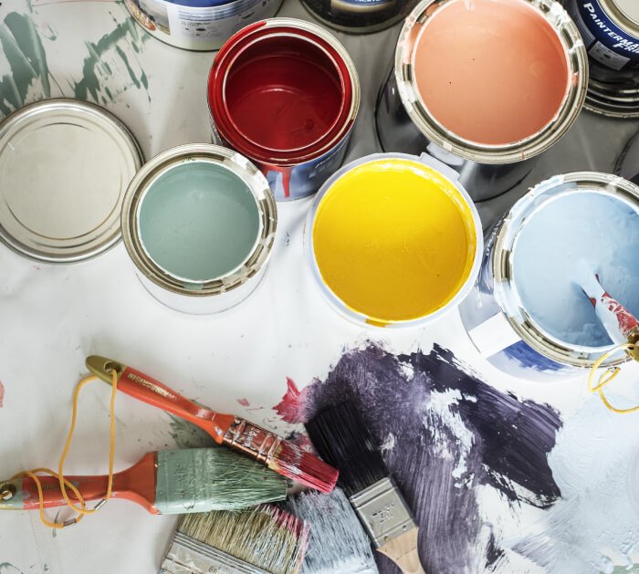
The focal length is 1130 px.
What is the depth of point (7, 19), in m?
0.925
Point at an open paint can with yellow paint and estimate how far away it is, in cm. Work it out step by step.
Pixel: (393, 241)
Edge pixels: (306, 252), (481, 228)
Size in the image = √((481 − 306)² + (252 − 228)²) = 177 px
Real size ≈ 13.8 cm
Depth = focal length × real size ÷ size in the image = 1130 × 13.8 ÷ 177 = 88.1 cm
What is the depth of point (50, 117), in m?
0.918
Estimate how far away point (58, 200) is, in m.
0.906
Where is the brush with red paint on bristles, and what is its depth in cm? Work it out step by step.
Pixel: (223, 426)
Edge pixels: (88, 359), (334, 483)
Size in the image = √((334 − 88)² + (483 − 359)²) = 275 px
Real size ≈ 21.3 cm
Depth = focal length × real size ÷ size in the image = 1130 × 21.3 ÷ 275 = 87.5 cm
